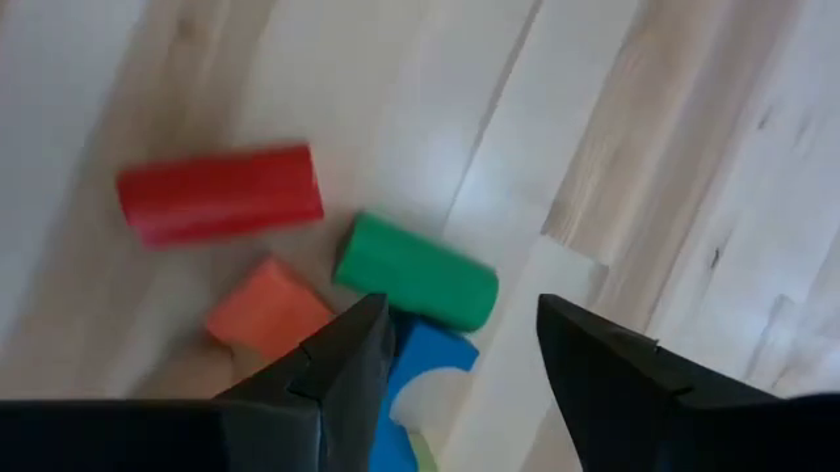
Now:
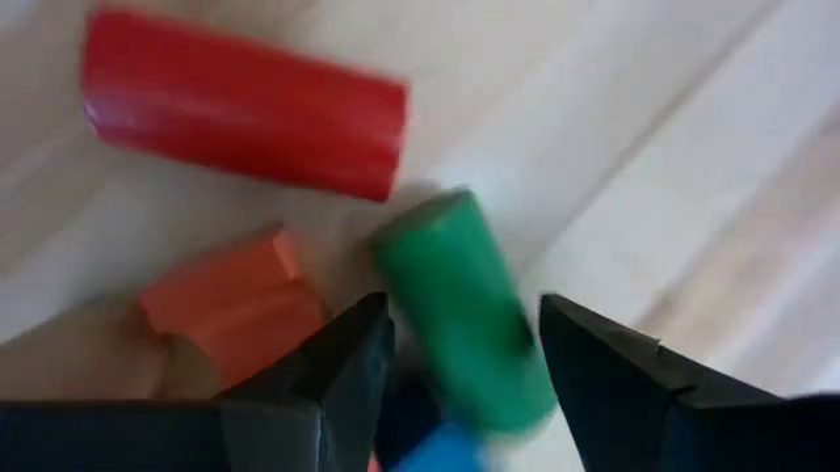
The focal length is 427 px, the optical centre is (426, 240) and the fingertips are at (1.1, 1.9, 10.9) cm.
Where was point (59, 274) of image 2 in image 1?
[152, 329]
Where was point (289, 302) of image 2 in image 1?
[292, 299]
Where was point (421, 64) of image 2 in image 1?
[315, 117]
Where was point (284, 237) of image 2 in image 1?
[273, 264]
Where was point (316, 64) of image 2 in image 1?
[249, 155]
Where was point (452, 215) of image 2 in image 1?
[363, 236]
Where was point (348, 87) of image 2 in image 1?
[272, 161]
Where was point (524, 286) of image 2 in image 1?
[444, 240]
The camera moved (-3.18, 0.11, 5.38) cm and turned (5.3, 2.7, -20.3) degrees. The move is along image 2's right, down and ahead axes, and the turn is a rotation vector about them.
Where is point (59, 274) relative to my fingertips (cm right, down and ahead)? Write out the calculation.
Match in image 1: (152, 329)
Lens distortion: small
With the camera's turn undone = (152, 329) rotated by (-5.3, -2.7, 20.3) degrees = (97, 264)
Parallax in x = 97 - 59 = 38 px
Pixels from centre = 97 - 426 = -329 px
Depth = (focal length × move right - pixels from centre × move ahead) / parallax = (427 × (-3.18) - (-329) × 5.38) / 38 = (-1357.86 - (-1770.02)) / 38 = 412.16 / 38 = 10.8 cm
Right of the camera = (x - centre x) × depth / focal length = (59 - 426) × 10.8 / 427 = -9.3 cm
Down from the camera = (y - centre y) × depth / focal length = (274 - 240) × 10.8 / 427 = 0.9 cm
Offset = (right, down, depth) - fingertips = (-9.3, 0.9, 10.8) - (1.1, 1.9, 10.9) = (-10.4, -1.0, -0.1) cm
Between the fingers? no
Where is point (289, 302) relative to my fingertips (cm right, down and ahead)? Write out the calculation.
Match in image 1: (292, 299)
Lens distortion: small
With the camera's turn undone = (292, 299) rotated by (-5.3, -2.7, 20.3) degrees = (249, 285)
Parallax in x = 249 - 289 = -40 px
Pixels from centre = 249 - 426 = -177 px
Depth = (focal length × move right - pixels from centre × move ahead) / parallax = (427 × (-3.18) - (-177) × 5.38) / (-40) = (-1357.86 - (-952.26)) / (-40) = -405.6 / (-40) = 10.1 cm
Right of the camera = (x - centre x) × depth / focal length = (289 - 426) × 10.1 / 427 = -3.2 cm
Down from the camera = (y - centre y) × depth / focal length = (302 - 240) × 10.1 / 427 = 1.5 cm
Offset = (right, down, depth) - fingertips = (-3.2, 1.5, 10.1) - (1.1, 1.9, 10.9) = (-4.3, -0.4, -0.8) cm
Between the fingers? maybe
